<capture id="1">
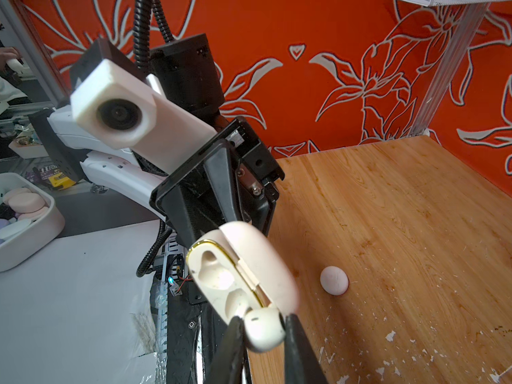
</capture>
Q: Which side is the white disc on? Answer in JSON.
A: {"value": "right"}
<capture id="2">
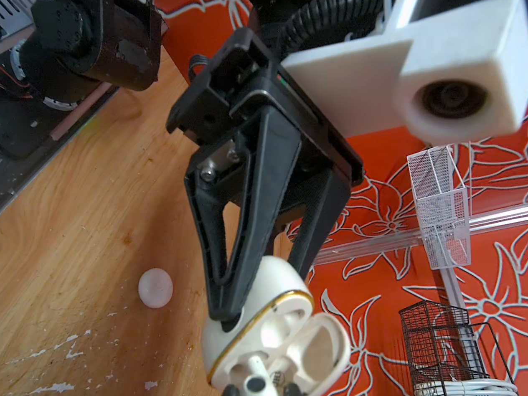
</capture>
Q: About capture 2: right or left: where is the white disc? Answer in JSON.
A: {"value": "left"}
